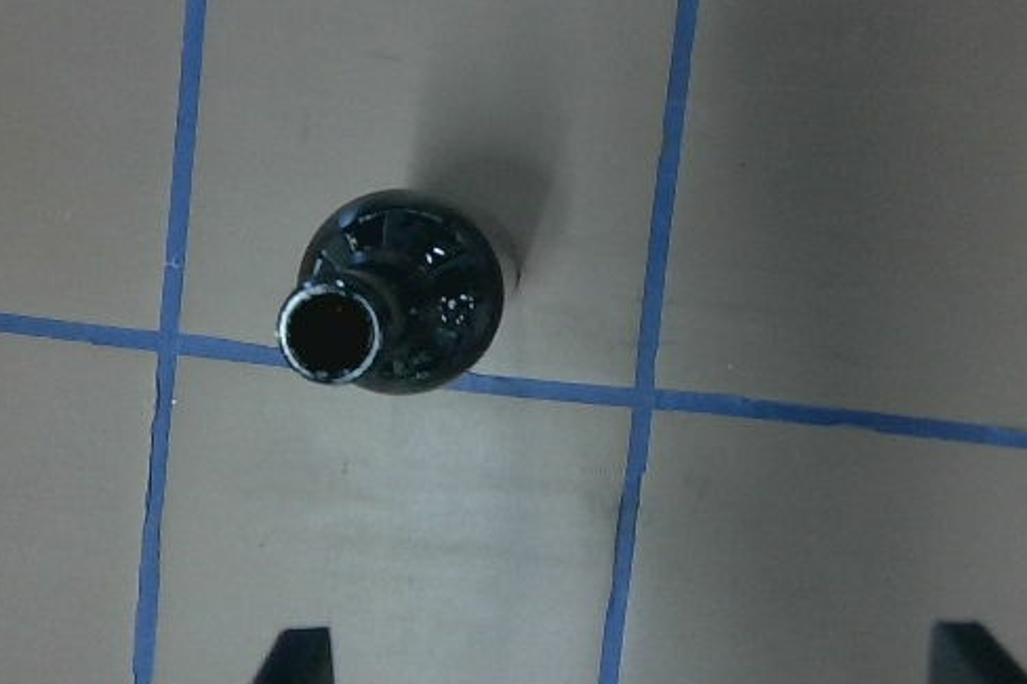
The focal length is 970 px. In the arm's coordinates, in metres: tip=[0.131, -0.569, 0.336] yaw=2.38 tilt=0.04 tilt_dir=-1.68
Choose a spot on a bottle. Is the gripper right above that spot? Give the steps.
Bottle: pixel (396, 306)
Where the gripper would land: (592, 366)
Offset right in the picture ~ -0.055 m
Offset up in the picture ~ 0.049 m
Picture right, in the arm's axes = (cos(yaw), sin(yaw)) = (cos(2.38), sin(2.38)) = (-0.724, 0.690)
Picture up, in the arm's axes = (-sin(yaw), cos(yaw)) = (-0.690, -0.724)
Move = offset right * picture right + offset up * picture up = -0.055 * (-0.724, 0.690) + 0.049 * (-0.690, -0.724) = (0.006, -0.073) m
Goal = tip + move = (0.131, -0.569) + (0.006, -0.073) = (0.137, -0.642) m
Distance to move = sqrt(0.006**2 + (-0.073)**2) = 0.073 m
Lined up (within 0.02 m)? 0.073 >= 0.02, so no
